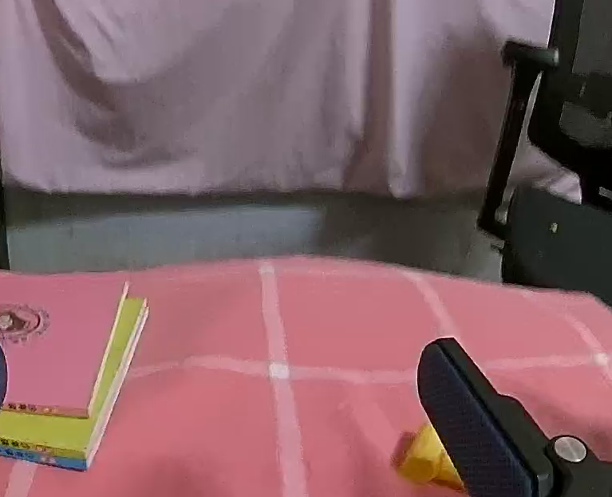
The point at (580, 142) and the point at (516, 388): distance?
(A) 68.6 centimetres
(B) 131.3 centimetres
Answer: A
Taking the point at (301, 357) as the closer one, how much farther is the point at (59, 167)?
(A) 43.3 centimetres
(B) 19.4 centimetres
(C) 64.7 centimetres
(D) 28.9 centimetres
Answer: C
Taking 100 centimetres as the threshold, is the point at (580, 142) beyond it from the camera?
(A) Yes
(B) No
Answer: B
Range to the point at (270, 333)?
(A) 2.6 centimetres
(B) 12.3 centimetres
(C) 5.7 centimetres
(D) 26.6 centimetres
Answer: D
